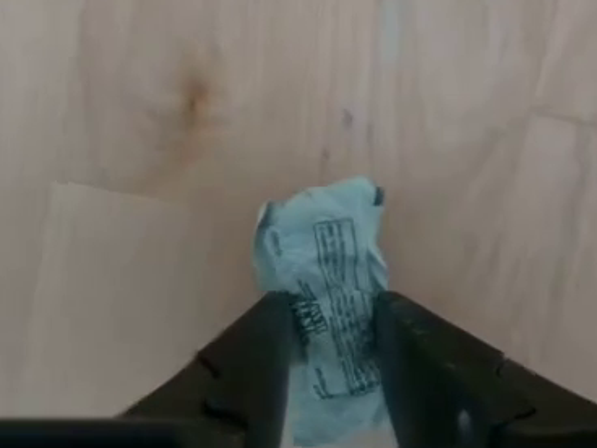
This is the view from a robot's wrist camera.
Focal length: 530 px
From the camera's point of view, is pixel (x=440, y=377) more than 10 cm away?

No.

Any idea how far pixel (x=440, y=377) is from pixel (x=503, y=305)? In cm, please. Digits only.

3.4

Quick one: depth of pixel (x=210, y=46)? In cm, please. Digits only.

9.5

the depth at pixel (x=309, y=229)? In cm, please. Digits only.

9.2

